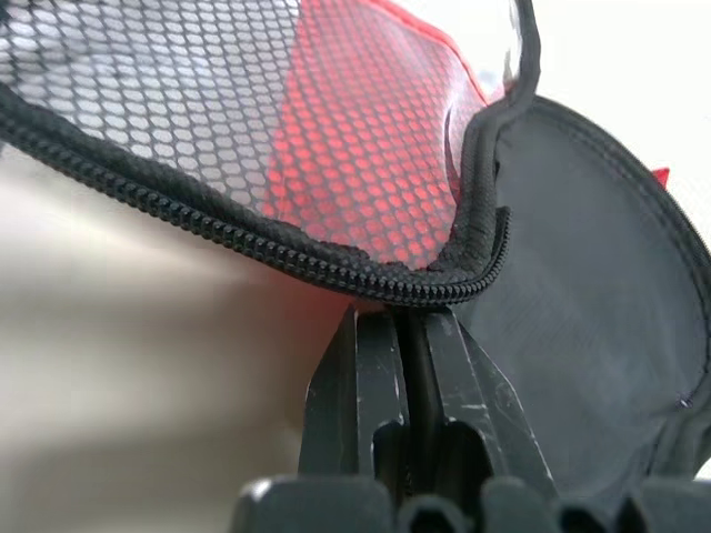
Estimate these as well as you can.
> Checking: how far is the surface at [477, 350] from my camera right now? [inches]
2.8
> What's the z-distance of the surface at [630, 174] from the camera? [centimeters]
20.5
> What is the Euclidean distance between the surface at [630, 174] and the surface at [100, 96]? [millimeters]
217
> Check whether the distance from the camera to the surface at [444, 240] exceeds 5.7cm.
Yes.
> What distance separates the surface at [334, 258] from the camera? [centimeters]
7.0
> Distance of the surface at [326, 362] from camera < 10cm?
Yes.
